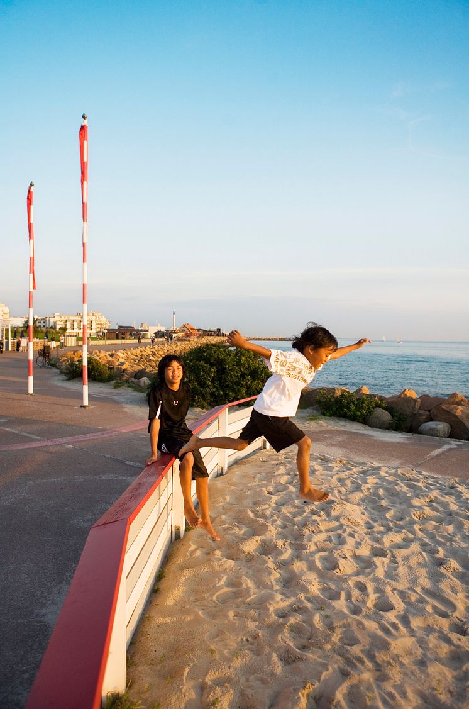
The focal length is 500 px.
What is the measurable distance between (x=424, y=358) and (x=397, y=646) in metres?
71.4

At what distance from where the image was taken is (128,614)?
2.79m

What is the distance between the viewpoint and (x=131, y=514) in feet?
8.76

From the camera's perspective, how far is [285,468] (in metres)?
6.91

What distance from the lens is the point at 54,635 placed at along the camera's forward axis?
190 cm

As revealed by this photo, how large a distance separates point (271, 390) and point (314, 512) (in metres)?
1.61

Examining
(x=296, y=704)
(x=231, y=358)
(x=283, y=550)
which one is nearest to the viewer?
(x=296, y=704)

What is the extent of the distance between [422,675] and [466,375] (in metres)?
43.2

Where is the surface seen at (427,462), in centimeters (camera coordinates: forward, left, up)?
(779, -302, -170)

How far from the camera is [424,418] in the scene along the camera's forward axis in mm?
10844

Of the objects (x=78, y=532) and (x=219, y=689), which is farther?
(x=78, y=532)

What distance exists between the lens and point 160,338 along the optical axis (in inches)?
2741

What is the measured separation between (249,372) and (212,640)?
31.5 feet

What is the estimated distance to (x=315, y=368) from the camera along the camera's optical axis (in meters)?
4.52

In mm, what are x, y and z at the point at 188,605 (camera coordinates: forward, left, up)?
(3365, 313, -1701)

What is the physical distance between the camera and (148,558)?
3328 mm

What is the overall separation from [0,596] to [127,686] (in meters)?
1.35

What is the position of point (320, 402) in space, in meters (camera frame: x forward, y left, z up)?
(12.59, -2.18, -1.21)

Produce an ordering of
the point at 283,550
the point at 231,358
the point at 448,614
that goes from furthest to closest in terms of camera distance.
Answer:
1. the point at 231,358
2. the point at 283,550
3. the point at 448,614

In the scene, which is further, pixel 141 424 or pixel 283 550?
pixel 141 424

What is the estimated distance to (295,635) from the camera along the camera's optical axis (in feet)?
10.1

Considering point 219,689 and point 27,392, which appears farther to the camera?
point 27,392

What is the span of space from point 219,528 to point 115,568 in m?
2.61
